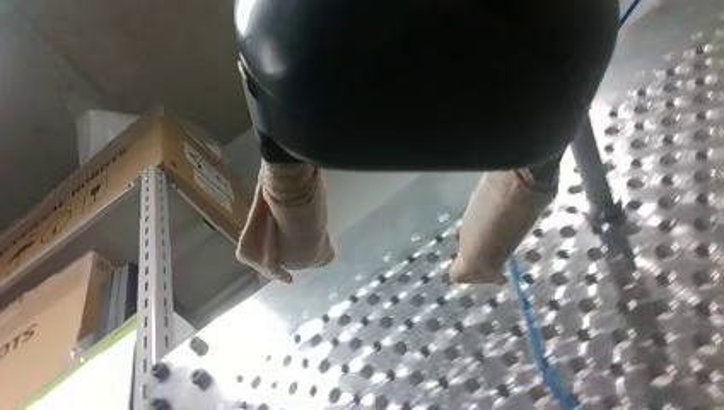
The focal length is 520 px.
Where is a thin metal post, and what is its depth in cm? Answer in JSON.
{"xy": [154, 316], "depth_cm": 82.3}
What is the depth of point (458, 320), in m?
0.253
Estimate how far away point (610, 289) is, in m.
0.224
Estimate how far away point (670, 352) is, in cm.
19.5
